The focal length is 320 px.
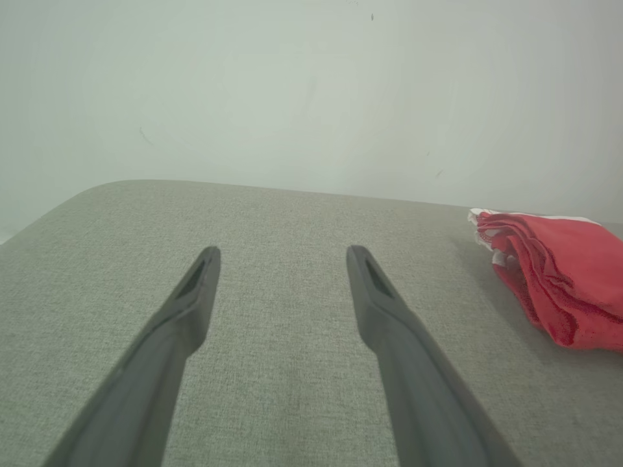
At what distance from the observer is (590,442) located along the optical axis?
0.192 m

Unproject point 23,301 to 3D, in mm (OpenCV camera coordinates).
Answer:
(-238, 56, 228)

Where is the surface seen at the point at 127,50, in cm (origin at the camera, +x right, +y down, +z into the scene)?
(-32.8, -32.9, 53.1)

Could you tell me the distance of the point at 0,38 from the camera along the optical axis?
0.503 m

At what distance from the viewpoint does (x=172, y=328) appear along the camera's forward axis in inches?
2.84

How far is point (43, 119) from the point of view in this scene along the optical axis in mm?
571

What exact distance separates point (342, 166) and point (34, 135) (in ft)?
2.098

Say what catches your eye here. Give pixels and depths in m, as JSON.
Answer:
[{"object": "red garment", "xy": [585, 291], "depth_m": 0.224}]

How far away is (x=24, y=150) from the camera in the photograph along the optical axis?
597mm

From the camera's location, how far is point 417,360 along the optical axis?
0.068m

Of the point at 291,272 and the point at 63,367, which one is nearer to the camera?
the point at 63,367

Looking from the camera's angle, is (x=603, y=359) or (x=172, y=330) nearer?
(x=172, y=330)

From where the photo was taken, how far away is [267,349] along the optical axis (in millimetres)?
217

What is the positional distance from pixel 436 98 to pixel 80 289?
2.032ft

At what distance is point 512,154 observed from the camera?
643mm

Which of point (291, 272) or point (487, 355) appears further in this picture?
point (291, 272)

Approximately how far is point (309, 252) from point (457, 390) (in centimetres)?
25.7

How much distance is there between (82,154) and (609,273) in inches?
32.29
